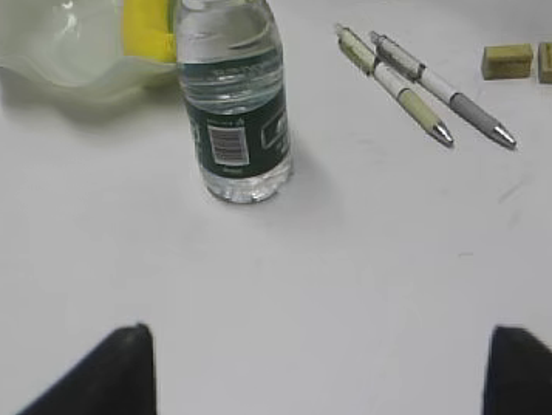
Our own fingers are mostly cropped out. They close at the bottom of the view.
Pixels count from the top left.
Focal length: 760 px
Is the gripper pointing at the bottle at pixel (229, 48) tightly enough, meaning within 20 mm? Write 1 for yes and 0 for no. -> 0
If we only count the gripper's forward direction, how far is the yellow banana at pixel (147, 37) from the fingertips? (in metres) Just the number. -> 0.421
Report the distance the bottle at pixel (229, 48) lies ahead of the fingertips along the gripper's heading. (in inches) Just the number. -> 11.3
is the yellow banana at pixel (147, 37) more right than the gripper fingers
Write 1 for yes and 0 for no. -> 0
